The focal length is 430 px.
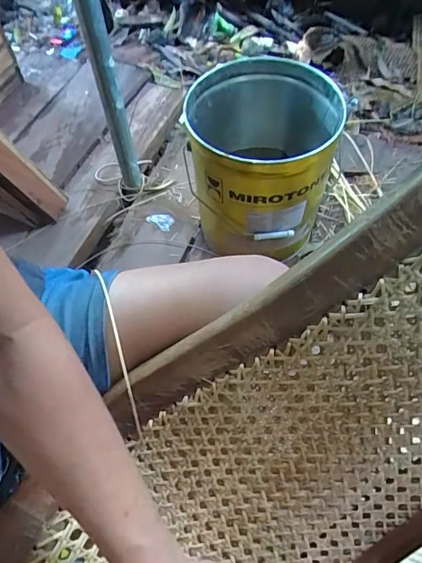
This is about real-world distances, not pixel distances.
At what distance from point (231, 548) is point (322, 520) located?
90 millimetres

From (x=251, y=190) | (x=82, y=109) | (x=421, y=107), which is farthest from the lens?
(x=421, y=107)

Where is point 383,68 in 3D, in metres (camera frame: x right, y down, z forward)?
(0.732, -0.904, 1.817)

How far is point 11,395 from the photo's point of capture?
0.919 ft

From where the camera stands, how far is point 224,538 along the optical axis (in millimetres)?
406

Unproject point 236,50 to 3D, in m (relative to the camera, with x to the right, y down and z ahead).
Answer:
(0.120, -1.093, 2.029)

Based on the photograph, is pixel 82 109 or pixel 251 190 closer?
pixel 251 190

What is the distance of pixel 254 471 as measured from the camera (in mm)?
387

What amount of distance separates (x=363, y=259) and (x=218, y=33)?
197.9 cm

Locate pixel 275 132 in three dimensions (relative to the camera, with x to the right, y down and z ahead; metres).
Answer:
(0.145, -0.336, 0.967)

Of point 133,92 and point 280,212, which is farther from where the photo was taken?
point 133,92

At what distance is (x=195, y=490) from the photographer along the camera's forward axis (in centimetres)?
40.0

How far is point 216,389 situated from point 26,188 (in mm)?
789

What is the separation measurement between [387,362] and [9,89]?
1453 millimetres

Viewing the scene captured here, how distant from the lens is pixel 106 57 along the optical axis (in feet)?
2.907

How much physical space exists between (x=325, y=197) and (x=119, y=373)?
0.855 meters

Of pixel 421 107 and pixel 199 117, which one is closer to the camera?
pixel 199 117

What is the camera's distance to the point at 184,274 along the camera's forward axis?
1.347 ft

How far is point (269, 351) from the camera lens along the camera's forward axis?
13.41 inches

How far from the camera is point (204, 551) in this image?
40.6 centimetres

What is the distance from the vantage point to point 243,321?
34.1 centimetres

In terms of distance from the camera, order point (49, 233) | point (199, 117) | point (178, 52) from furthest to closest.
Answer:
point (178, 52) → point (49, 233) → point (199, 117)

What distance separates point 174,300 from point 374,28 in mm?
2091
